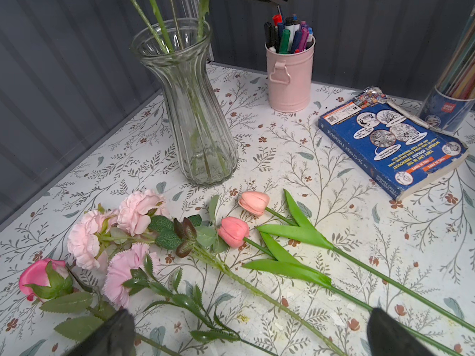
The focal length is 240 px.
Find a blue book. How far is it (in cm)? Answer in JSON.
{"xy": [401, 151], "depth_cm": 38.0}
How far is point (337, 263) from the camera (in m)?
0.315
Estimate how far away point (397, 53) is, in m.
0.504
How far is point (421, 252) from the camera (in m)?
0.312
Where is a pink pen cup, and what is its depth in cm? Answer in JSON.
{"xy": [289, 67], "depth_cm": 43.7}
